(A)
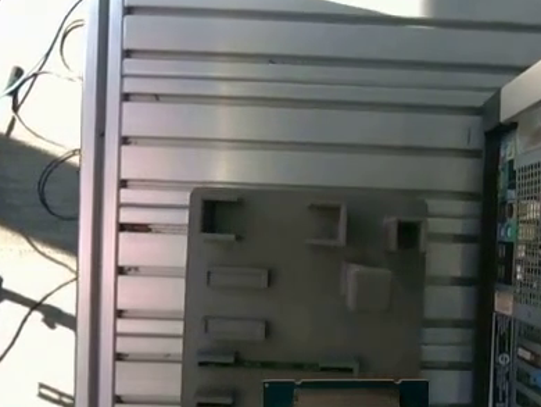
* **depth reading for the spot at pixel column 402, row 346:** 490 mm.
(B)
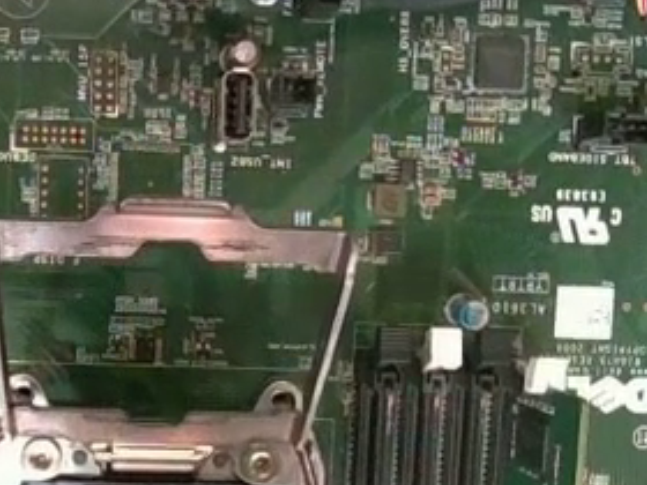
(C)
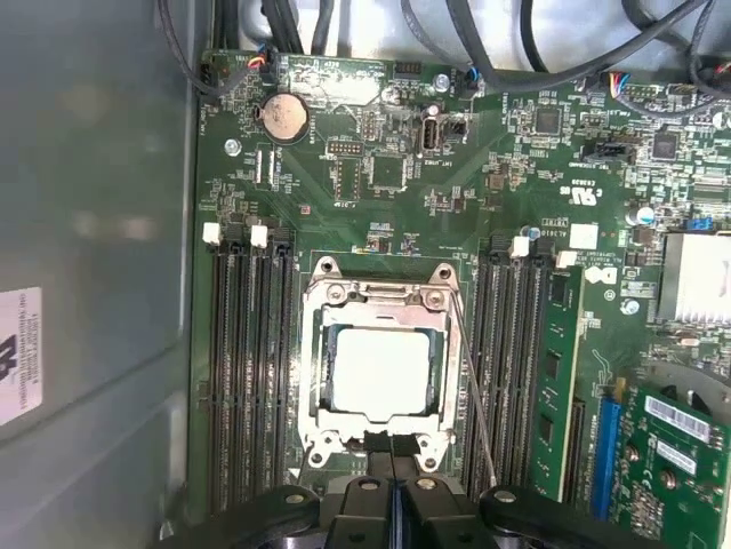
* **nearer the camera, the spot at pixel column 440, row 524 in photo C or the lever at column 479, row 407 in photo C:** The spot at pixel column 440, row 524 in photo C.
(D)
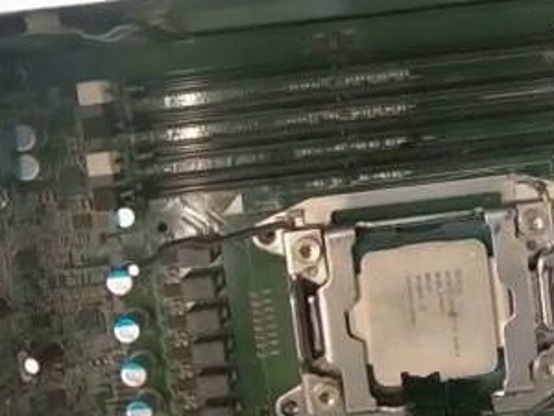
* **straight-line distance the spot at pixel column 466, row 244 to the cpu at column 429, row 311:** 24 mm.
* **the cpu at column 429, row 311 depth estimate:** 225 mm.
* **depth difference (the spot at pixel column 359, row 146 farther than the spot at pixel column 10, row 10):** 146 mm.
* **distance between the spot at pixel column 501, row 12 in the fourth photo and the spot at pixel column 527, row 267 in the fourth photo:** 79 mm.
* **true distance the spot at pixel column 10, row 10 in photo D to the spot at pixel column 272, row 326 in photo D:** 173 mm.
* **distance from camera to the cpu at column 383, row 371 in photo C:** 213 mm.
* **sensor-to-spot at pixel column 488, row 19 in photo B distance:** 209 mm.
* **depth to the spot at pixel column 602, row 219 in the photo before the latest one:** 219 mm.
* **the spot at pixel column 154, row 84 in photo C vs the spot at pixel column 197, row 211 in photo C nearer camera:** The spot at pixel column 154, row 84 in photo C.
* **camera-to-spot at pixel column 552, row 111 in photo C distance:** 214 mm.
